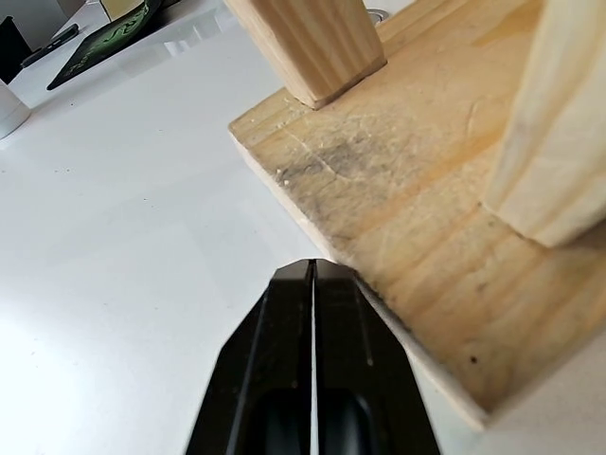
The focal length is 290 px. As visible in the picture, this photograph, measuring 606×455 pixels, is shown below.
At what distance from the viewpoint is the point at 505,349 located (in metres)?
0.071

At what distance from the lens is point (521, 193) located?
0.076 meters

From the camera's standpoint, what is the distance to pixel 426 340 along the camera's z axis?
7.5 cm

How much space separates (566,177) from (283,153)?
0.098 m

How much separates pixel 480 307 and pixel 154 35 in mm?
507

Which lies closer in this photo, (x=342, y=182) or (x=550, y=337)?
(x=550, y=337)

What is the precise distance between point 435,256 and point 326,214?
0.039m

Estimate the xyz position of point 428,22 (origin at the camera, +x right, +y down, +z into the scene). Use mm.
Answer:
(64, -121, 153)

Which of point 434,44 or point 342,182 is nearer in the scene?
point 342,182

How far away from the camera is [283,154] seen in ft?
0.419

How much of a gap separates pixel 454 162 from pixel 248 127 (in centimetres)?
9.8

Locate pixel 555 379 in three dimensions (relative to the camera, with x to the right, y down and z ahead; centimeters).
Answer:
(6.1, 3.2, 7.0)

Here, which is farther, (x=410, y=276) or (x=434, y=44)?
(x=434, y=44)

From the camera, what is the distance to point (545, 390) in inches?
2.74

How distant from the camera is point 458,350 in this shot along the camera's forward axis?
0.238ft

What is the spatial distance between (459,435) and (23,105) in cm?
57.2

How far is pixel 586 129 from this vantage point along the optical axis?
0.060 meters

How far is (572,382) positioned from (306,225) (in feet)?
0.282

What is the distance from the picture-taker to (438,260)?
83 mm

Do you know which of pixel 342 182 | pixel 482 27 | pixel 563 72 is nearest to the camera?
pixel 563 72

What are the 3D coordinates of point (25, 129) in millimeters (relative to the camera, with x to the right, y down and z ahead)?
(-352, -148, 352)

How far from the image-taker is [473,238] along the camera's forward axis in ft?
0.274

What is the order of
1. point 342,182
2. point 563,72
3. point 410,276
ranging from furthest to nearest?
point 342,182
point 410,276
point 563,72
